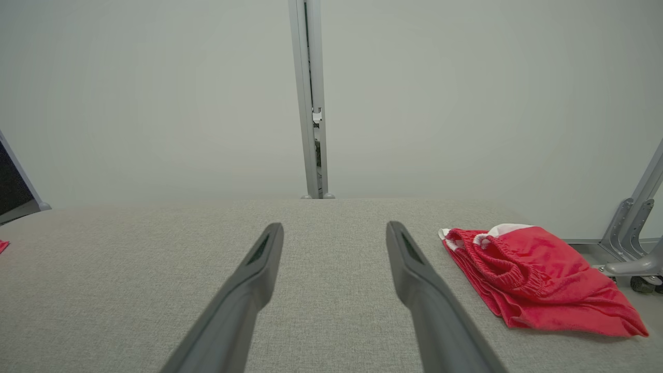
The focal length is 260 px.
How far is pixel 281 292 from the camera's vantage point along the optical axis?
0.948ft

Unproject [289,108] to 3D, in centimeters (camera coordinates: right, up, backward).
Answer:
(-11.3, 27.2, -70.4)

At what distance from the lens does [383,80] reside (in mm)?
661

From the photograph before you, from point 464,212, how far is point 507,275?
0.734 ft

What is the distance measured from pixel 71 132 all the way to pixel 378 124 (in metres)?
0.934

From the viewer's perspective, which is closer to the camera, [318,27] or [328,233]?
[328,233]

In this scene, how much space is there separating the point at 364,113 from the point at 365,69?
107 millimetres

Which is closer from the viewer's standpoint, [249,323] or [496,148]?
[249,323]

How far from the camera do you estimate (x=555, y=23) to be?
1.862 ft

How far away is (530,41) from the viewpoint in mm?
591

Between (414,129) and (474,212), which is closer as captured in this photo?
(474,212)

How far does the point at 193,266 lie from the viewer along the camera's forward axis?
0.332 metres

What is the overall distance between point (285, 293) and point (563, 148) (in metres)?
0.865

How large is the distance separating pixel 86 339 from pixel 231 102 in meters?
0.623

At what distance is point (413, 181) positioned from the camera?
79.0 centimetres

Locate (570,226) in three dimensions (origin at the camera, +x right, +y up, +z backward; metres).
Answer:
(0.792, -0.064, -0.819)

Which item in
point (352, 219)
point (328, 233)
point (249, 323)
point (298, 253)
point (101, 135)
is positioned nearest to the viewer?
point (249, 323)

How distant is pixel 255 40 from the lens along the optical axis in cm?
62.8

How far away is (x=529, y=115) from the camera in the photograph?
671 mm

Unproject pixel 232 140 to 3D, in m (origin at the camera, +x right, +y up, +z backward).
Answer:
(-0.289, 0.197, -0.753)

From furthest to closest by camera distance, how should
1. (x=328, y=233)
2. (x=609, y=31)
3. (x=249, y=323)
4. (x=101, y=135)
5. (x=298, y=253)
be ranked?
(x=101, y=135), (x=609, y=31), (x=328, y=233), (x=298, y=253), (x=249, y=323)

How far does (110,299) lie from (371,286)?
0.301 m

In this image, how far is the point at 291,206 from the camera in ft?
1.598
